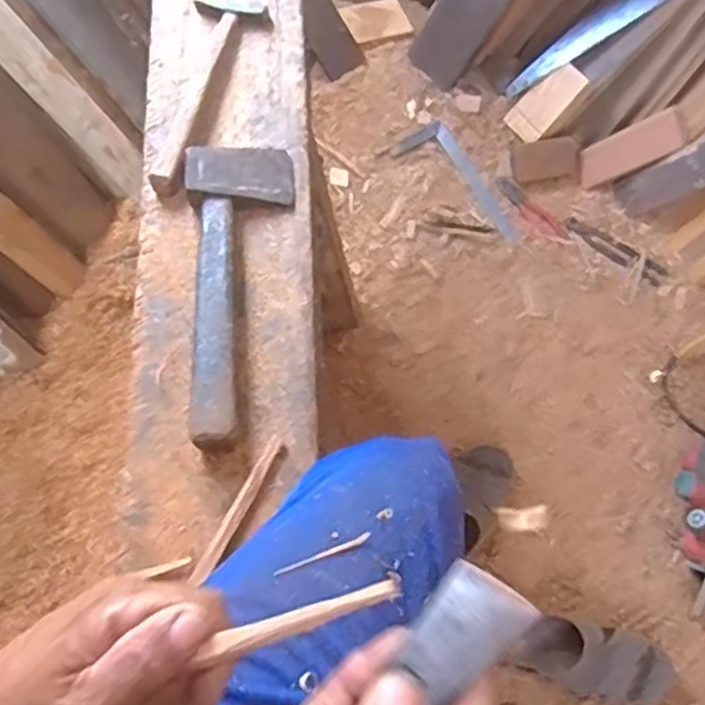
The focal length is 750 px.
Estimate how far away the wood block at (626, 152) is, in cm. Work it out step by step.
Edge pixels: (579, 174), (685, 123)
Physical size across the line of sight ≈ 22.8 cm
Size in pixels = sqrt((685 - 579)^2 + (174 - 123)^2) = 118 px
Distance from the camera = focal length * physical size / size in pixels = 750 * 22.8 / 118 = 144.9 cm
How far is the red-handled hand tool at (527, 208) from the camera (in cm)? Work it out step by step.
Edge pixels: (495, 178), (566, 241)
Physical size across the line of sight ≈ 19.0 cm
Size in pixels = sqrt((566 - 495)^2 + (241 - 178)^2) = 95 px
Distance from the camera = focal length * physical size / size in pixels = 750 * 19.0 / 95 = 150.0 cm
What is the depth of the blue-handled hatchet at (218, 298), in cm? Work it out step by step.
Edge pixels: (230, 148), (230, 442)
Physical size across the line of sight ≈ 29.4 cm
Size in pixels = 442 - 148 = 294 px
Distance from the camera = focal length * physical size / size in pixels = 750 * 29.4 / 294 = 75.0 cm
